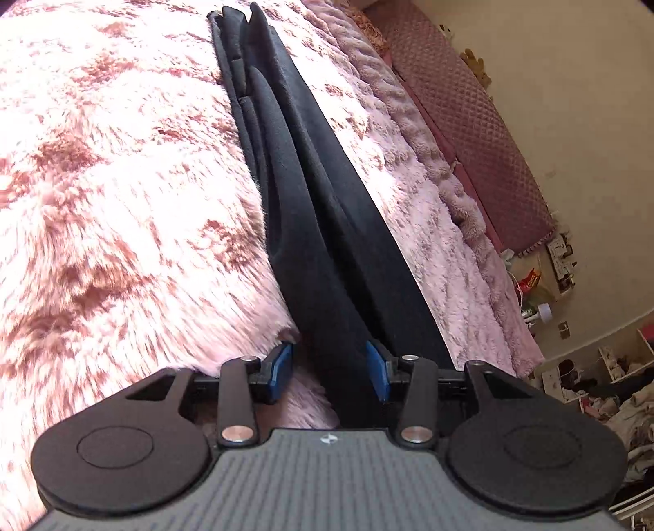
Q1. Compare pixel (456, 82) with pixel (320, 55): which one is closer to the camera? Answer in a sentence.
A1. Of pixel (456, 82) and pixel (320, 55), the shallower in depth is pixel (320, 55).

Q2. Compare pixel (442, 145) with pixel (205, 266): which one is closer to the camera? Answer in a sentence.
A2. Of pixel (442, 145) and pixel (205, 266), the shallower in depth is pixel (205, 266).

Q3. Compare pixel (103, 331) with pixel (309, 383): which one is closer to the camera? Answer in a sentence.
A3. Of pixel (103, 331) and pixel (309, 383), the shallower in depth is pixel (103, 331).

Q4. Tell me if pixel (88, 315) is nearer to the camera than 5.3 in.
A4. Yes

